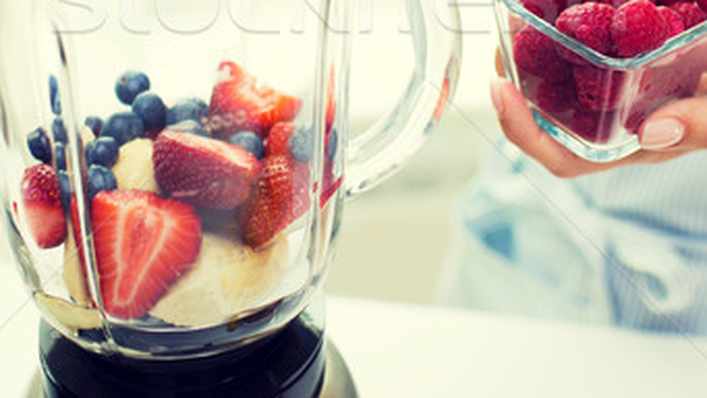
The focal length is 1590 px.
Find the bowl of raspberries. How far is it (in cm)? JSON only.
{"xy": [620, 34], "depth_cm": 55.6}
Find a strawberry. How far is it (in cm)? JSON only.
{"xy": [139, 247], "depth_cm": 47.4}
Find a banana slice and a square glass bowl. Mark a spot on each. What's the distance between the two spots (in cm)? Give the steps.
Banana slice: at (222, 282), depth ≈ 48.3 cm
Square glass bowl: at (618, 83), depth ≈ 56.4 cm
Offset in the image plane ≈ 14.5 cm
Depth offset = 56.4 - 48.3 = 8.1 cm
Total distance = √(offset in the image plane² + depth offset²) = √(14.5² + 8.1²) = 16.6 cm
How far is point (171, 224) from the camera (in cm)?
47.3
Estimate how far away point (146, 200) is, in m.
0.48
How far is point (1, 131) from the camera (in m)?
0.50
